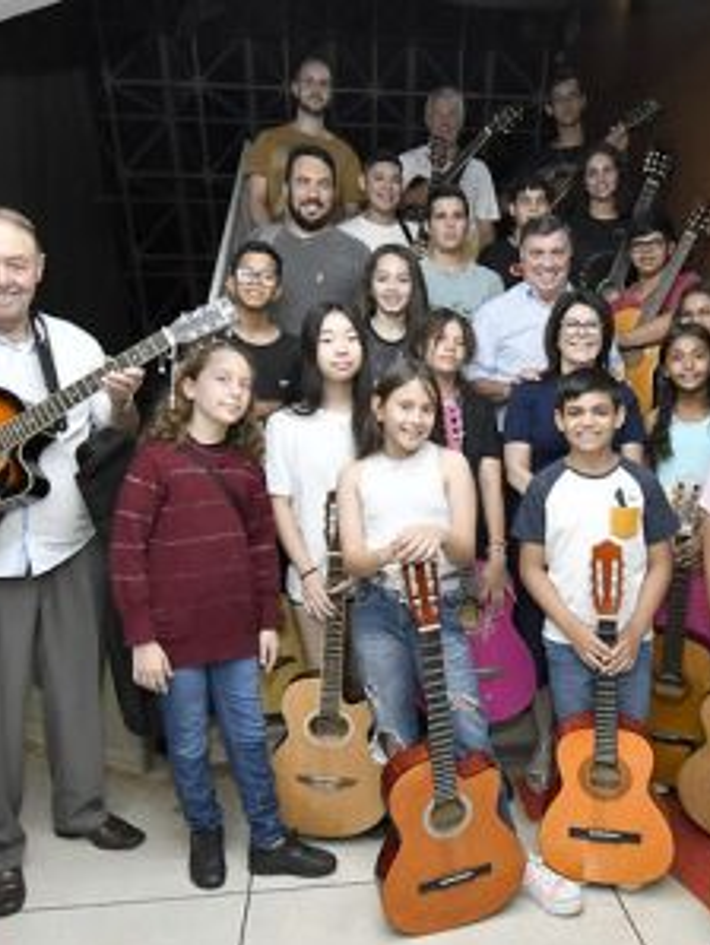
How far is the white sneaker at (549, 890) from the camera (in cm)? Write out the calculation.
Edges: (524, 870), (582, 911)
Real size parallel to the image plane ≈ 17.5 cm
Apparent size = √((582 - 524)² + (911 - 870)²) = 71 px
Focal length ≈ 950 px
Distance from the camera = focal length · real size / apparent size = 950 · 17.5 / 71 = 234.2 cm
